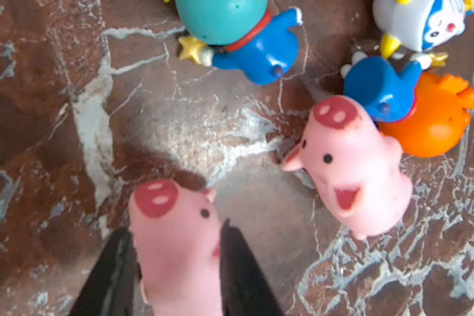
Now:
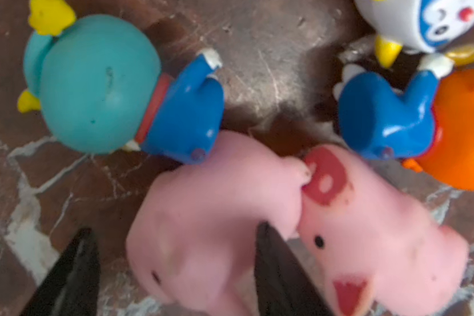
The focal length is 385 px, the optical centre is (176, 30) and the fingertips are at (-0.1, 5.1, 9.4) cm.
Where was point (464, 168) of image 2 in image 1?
[419, 138]
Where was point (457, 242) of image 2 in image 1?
[409, 185]
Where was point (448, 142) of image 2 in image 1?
[417, 115]
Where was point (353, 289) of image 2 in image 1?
[349, 193]
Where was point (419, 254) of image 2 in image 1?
[392, 180]
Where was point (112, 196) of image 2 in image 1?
[171, 97]
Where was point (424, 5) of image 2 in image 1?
[431, 13]
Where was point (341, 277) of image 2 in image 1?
[340, 185]
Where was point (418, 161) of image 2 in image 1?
[390, 127]
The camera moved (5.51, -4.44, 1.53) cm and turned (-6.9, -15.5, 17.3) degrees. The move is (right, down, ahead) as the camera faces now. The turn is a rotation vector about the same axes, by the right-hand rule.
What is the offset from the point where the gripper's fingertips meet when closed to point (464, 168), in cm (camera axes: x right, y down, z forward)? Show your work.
Match in image 1: (419, 138)
Lens distortion: small
Corrected for the turn = (419, 138) rotated by (6.9, 15.5, -17.3) degrees = (614, -2)
Shift in y = -2 − 168 = -170 px
Pixels from centre = -2 − 30 = -32 px
Depth = (focal length × move down − pixels from centre × move ahead) ÷ shift = (385 × (-4.44) − (-32) × 1.53) ÷ (-170) = (-1709.4 − (-48.96)) ÷ (-170) = -1660.44 ÷ (-170) = 9.8 cm
Right of the camera ≈ 7.3 cm
Down from the camera ≈ 3.3 cm
From the fingertips = (right, down, depth) − fingertips = (7.3, 3.3, 9.8) − (-0.1, 5.1, 9.4) = (7.4, -1.8, 0.4) cm
Between the fingers? no
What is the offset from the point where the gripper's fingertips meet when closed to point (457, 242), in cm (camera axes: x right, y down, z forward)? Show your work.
Match in image 1: (409, 185)
Lens distortion: small
Corrected for the turn = (409, 185) rotated by (6.9, 15.5, -17.3) degrees = (612, 57)
Shift in y = 57 − 242 = -185 px
Pixels from centre = 57 − 30 = 27 px
Depth = (focal length × move down − pixels from centre × move ahead) ÷ shift = (385 × (-4.44) − 27 × 1.53) ÷ (-185) = (-1709.4 − 41.31) ÷ (-185) = -1750.71 ÷ (-185) = 9.5 cm
Right of the camera ≈ 6.9 cm
Down from the camera ≈ 4.9 cm
From the fingertips = (right, down, depth) − fingertips = (6.9, 4.9, 9.5) − (-0.1, 5.1, 9.4) = (7.0, -0.2, 0.1) cm
Between the fingers? no
